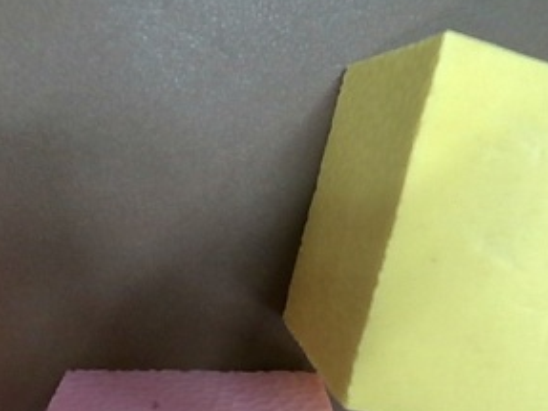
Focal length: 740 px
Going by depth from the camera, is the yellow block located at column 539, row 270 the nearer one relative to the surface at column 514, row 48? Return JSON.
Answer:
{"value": true}
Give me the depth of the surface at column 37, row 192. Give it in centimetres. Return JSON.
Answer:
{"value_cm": 16.5}
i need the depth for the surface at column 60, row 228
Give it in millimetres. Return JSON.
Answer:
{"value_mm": 166}
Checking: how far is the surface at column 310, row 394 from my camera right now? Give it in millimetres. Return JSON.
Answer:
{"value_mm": 159}
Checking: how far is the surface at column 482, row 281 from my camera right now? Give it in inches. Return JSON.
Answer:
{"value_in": 4.6}
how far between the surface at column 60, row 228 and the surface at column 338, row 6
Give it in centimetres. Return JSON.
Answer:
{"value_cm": 8.0}
